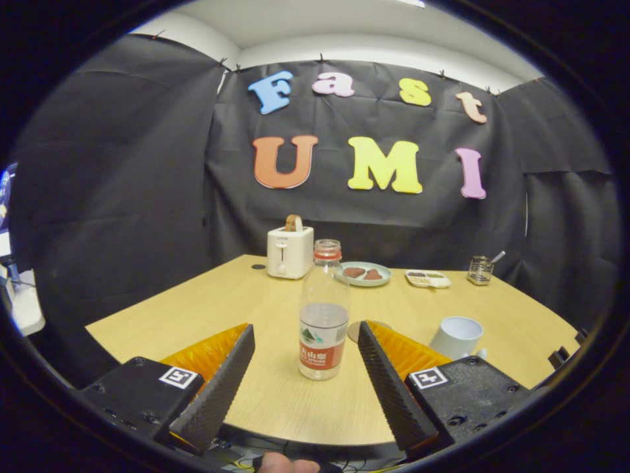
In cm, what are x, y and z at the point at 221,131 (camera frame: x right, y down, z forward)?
(-47.1, -62.8, 90.4)

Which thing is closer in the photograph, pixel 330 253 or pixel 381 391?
pixel 381 391

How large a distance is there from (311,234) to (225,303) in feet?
1.253

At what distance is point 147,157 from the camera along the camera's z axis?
63.9 centimetres

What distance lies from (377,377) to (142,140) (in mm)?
1070

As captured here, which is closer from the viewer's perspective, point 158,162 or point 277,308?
point 277,308

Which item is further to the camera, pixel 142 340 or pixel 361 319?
pixel 361 319

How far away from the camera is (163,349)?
0.243 metres

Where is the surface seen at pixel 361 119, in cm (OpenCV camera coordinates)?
(22.7, -64.9, 87.6)

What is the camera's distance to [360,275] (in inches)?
24.89

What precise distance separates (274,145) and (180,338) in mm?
926

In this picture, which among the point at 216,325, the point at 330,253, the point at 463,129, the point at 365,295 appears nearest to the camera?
the point at 330,253

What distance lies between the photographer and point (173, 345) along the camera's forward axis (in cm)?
26.2

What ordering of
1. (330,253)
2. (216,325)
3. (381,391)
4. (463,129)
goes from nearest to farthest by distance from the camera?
(381,391) → (330,253) → (216,325) → (463,129)

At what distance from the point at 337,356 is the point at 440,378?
19.6cm

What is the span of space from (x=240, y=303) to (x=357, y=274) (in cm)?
35.4

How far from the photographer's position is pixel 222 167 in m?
0.900

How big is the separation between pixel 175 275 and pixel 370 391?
0.916 m

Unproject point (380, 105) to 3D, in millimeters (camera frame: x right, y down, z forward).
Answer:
(340, -766, 861)

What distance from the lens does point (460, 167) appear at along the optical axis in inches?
32.17

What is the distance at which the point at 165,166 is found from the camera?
2.381 ft

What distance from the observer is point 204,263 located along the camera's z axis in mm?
943

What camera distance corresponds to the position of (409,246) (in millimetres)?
874
